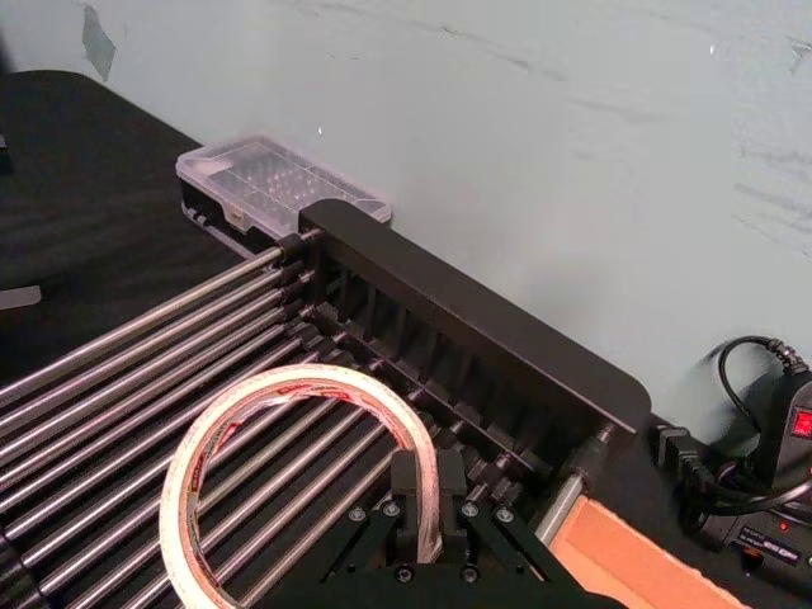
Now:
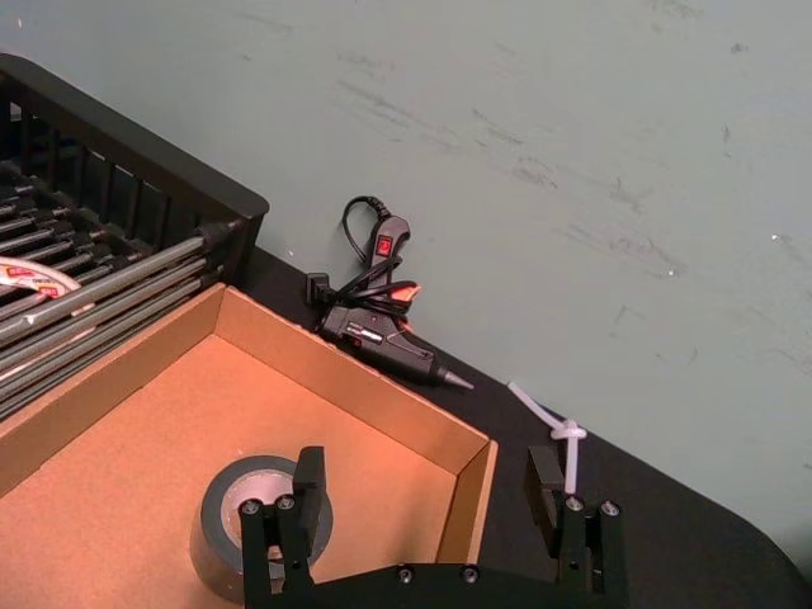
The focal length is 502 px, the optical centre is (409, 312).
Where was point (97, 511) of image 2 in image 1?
out of view
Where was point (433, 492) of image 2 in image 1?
out of view
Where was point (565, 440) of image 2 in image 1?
out of view
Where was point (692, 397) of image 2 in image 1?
out of view
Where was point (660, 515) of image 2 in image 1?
out of view
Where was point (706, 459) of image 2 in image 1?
out of view
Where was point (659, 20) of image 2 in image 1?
out of view
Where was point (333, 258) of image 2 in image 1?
[687, 397]
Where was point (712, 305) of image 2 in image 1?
out of view
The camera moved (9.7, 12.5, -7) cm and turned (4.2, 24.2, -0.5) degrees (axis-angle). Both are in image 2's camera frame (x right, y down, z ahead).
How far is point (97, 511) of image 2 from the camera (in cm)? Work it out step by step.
In image 1: out of view, so can't triangulate
Depth ≈ 21.9 cm
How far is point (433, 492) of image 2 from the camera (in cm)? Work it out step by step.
In image 1: out of view, so can't triangulate
Depth ≈ 30.6 cm
